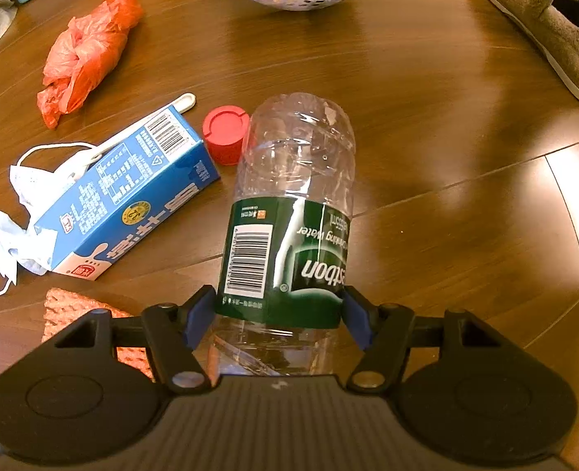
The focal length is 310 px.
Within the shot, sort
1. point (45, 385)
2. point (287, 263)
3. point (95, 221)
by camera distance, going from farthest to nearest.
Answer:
point (95, 221) > point (287, 263) > point (45, 385)

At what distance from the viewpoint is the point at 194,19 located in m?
0.23

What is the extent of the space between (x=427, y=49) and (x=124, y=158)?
0.932 feet

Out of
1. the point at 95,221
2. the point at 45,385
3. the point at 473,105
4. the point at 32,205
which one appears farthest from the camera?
the point at 473,105

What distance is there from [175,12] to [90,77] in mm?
129

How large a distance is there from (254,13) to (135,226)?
0.24m

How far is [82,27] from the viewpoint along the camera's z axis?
167 millimetres

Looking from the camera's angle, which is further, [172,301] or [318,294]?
[172,301]

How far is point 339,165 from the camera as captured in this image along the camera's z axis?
0.13m

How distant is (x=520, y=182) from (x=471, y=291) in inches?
4.43

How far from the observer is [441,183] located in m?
0.20

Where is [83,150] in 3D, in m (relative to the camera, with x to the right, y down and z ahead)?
(-0.155, -0.062, 0.181)

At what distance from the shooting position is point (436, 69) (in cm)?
22.7

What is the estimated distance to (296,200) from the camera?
0.385 feet

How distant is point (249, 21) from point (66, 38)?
17.6 cm

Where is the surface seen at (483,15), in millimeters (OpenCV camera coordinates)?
(269, -288, 259)

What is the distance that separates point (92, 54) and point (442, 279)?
31.9cm

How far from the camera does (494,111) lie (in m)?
0.22

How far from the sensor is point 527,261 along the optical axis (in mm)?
187

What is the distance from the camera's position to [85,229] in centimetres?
13.8

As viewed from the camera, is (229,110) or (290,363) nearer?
(290,363)

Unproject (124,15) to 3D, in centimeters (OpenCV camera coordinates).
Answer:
(-15.6, -20.9, 19.6)

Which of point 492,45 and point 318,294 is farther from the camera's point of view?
point 492,45
